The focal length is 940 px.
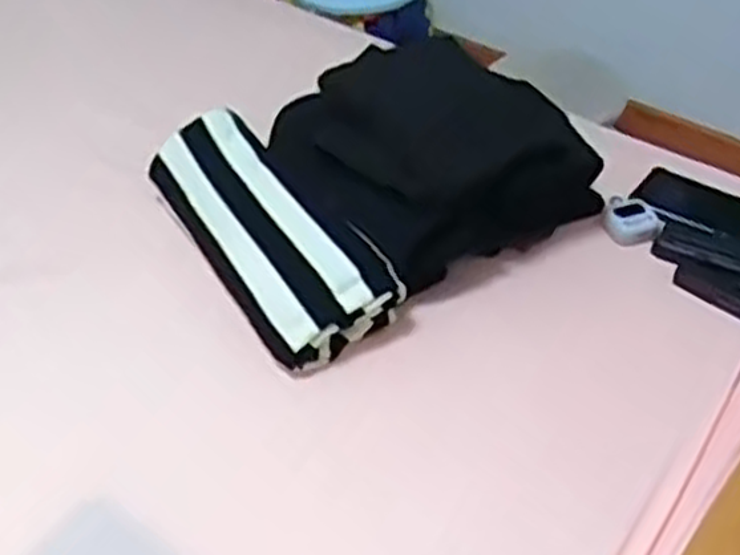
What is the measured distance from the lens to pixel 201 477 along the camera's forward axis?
32.09 inches

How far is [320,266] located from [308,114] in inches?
8.38

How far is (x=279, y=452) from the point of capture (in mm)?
840

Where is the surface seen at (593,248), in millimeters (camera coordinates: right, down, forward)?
(241, -31, 1003)

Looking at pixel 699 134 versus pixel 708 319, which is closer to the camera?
pixel 708 319

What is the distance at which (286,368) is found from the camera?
34.56 inches

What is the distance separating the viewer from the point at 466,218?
976 mm

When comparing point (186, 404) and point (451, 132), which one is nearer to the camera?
point (186, 404)

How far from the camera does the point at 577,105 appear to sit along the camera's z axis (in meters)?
2.278

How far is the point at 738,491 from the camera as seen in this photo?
30.41 inches

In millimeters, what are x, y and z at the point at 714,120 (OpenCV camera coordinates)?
(813, -372, 2179)

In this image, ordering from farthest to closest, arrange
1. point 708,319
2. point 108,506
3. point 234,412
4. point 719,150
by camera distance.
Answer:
point 719,150, point 708,319, point 234,412, point 108,506

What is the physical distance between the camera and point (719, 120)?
2.178 metres

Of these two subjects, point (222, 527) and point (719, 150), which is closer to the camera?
point (222, 527)

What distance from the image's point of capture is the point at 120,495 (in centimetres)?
79.5

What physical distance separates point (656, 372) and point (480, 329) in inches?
7.15

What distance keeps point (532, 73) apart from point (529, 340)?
1.460 m

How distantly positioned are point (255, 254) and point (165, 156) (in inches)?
7.73

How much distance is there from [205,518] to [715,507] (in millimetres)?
425

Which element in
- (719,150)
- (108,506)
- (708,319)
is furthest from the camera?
(719,150)

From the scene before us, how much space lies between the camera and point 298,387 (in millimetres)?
873

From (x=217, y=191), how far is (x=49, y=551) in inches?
15.73

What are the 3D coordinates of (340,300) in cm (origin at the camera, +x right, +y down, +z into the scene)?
(-2.7, 2.1, 86.7)
